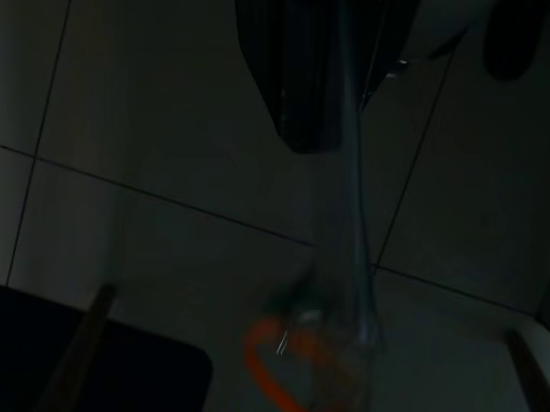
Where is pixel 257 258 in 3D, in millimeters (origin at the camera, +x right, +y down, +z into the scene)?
(-29, 91, 740)

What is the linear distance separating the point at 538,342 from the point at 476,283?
0.15 meters

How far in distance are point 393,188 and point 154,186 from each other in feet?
1.32

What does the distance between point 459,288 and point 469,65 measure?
36.7cm

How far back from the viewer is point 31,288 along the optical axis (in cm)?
77.8

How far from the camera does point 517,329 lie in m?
0.73

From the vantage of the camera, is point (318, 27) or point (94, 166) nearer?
point (318, 27)

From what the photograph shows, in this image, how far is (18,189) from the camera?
2.422ft

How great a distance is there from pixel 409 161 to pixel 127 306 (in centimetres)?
55.5

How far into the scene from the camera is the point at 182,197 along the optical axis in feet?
2.39

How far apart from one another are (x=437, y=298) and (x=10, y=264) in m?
0.76

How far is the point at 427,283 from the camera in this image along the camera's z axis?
2.386 ft

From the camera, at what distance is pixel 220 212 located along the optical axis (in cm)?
72.7

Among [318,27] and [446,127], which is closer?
[318,27]

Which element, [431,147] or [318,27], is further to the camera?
[431,147]

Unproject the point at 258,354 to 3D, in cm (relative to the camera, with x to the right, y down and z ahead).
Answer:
(-2.9, 26.8, 77.4)

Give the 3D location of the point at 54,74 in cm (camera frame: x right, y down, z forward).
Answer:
(-36.8, -21.9, 70.1)

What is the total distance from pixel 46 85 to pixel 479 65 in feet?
2.29

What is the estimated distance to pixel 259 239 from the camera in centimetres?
73.2

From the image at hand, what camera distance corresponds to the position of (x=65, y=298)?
0.78m

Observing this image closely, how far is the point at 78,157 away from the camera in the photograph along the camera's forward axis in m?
0.72
